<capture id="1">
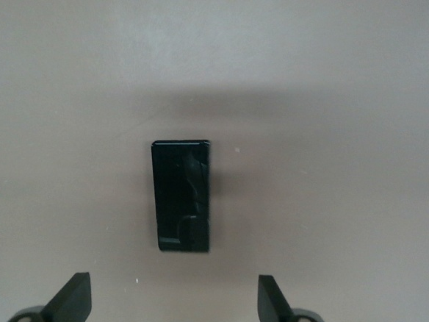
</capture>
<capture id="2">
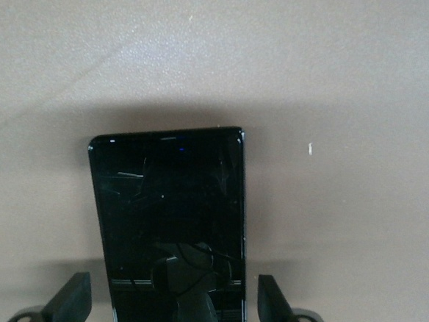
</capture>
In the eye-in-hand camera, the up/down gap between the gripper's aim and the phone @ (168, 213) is 4.7 centimeters up.
